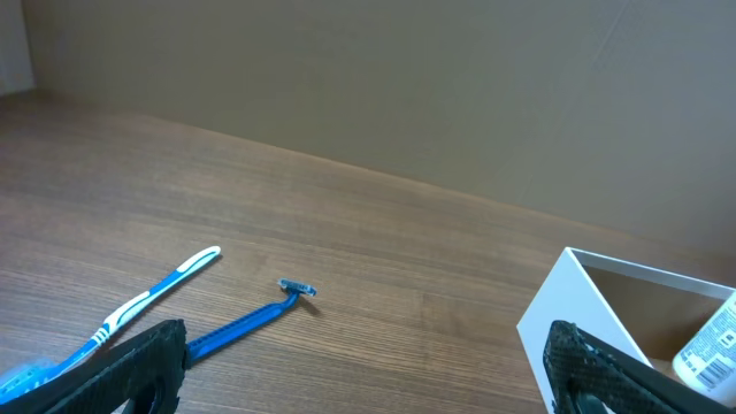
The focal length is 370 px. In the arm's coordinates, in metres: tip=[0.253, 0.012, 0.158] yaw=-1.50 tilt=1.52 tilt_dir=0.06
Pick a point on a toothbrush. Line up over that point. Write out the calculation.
Toothbrush: at (127, 312)
Where the gripper would land: below the picture
Offset right in the picture: about -0.143 m
Offset up in the picture: about 0.134 m
Picture right, in the arm's axes = (cos(yaw), sin(yaw)) = (cos(-1.50), sin(-1.50)) = (0.071, -0.997)
Picture up, in the arm's axes = (-sin(yaw), cos(yaw)) = (0.997, 0.071)
Move = offset right * picture right + offset up * picture up = -0.143 * (0.071, -0.997) + 0.134 * (0.997, 0.071) = (0.123, 0.152) m
Target = tip + move = (0.253, 0.012) + (0.123, 0.152) = (0.376, 0.164) m
Length of the move = sqrt(0.123^2 + 0.152^2) = 0.196 m
Lined up before moving (within 0.02 m)? 0.196 >= 0.02, so no
